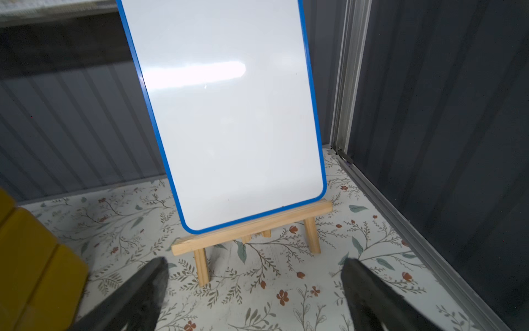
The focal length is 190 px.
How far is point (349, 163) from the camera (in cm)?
50.7
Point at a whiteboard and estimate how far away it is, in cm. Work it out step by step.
Location: (228, 114)
Edges: (150, 119), (311, 75)
Size in pixels = √((311 − 150)² + (119 − 75)²) = 167 px
Physical size ≈ 20.8 cm
Distance from the camera = focal length × physical size ÷ size in pixels = 190 × 20.8 ÷ 167 = 23.7 cm
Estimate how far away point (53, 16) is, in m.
0.27
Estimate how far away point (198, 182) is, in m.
0.24
